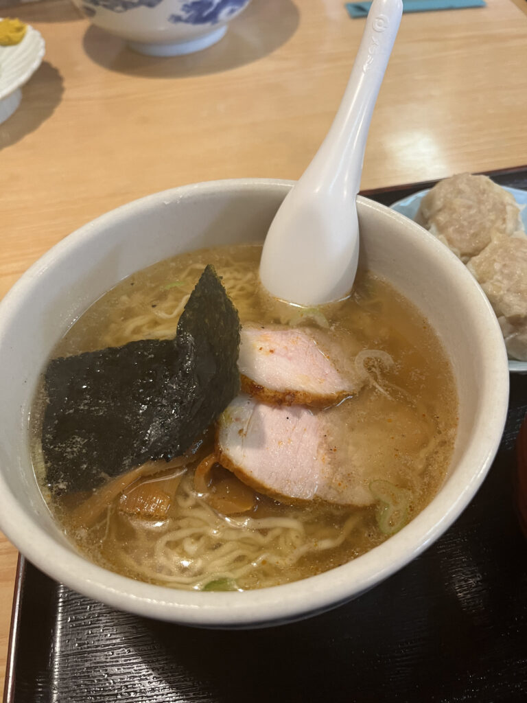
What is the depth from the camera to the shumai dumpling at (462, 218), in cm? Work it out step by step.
Opposite edges: (445, 179), (509, 234)
True size parallel to the image plane ≈ 4.6 cm
Size in the image = sqrt((509 - 445)^2 + (234 - 179)^2) = 84 px
Focal length ≈ 640 px
Depth = focal length * true size / size in the image = 640 * 4.6 / 84 = 35.0 cm
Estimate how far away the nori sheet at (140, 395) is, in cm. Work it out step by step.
Opposite edges: (41, 448), (240, 327)
True size parallel to the image plane ≈ 8.7 cm
Size in the image = sqrt((240 - 41)^2 + (448 - 327)^2) = 233 px
Depth = focal length * true size / size in the image = 640 * 8.7 / 233 = 23.9 cm
